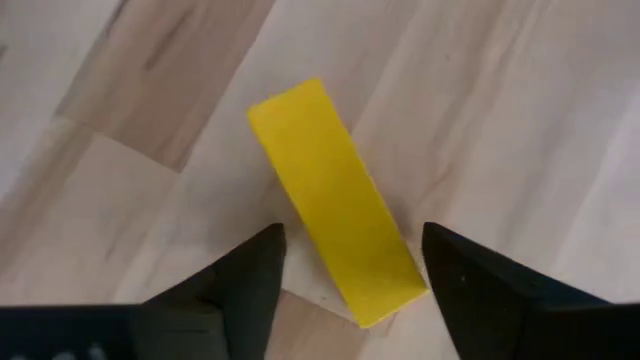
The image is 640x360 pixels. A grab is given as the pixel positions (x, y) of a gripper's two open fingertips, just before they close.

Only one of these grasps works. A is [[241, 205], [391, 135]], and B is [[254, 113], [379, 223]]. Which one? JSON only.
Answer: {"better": "A", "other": "finger_hits_object"}

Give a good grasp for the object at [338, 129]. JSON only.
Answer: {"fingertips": [[271, 236], [395, 169]]}

